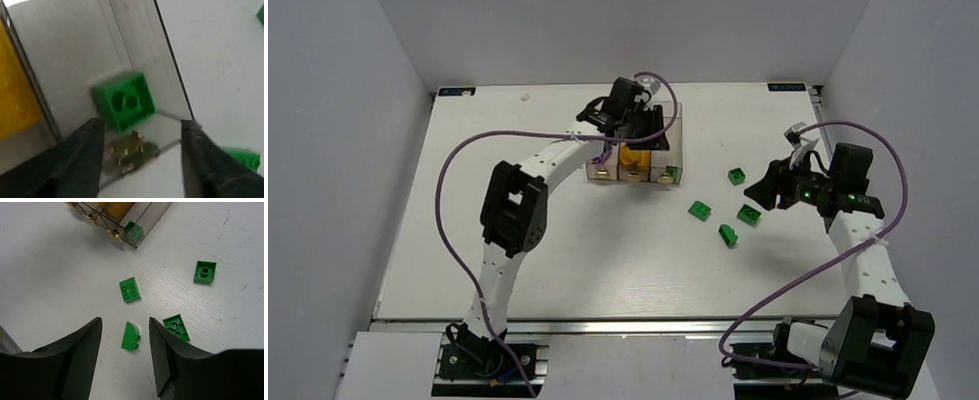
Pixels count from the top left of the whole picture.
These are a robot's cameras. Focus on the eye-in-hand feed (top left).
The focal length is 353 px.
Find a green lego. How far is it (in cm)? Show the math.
Pixel: (124, 100)
Opposite edges: (99, 113), (149, 88)
Apparent size = sqrt((149 - 99)^2 + (113 - 88)^2) = 56 px
Physical size: about 3.8 cm
Depth = focal length * physical size / apparent size = 353 * 3.8 / 56 = 24.0 cm
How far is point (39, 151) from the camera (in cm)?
23.3
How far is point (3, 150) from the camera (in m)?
0.222
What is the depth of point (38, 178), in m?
0.083
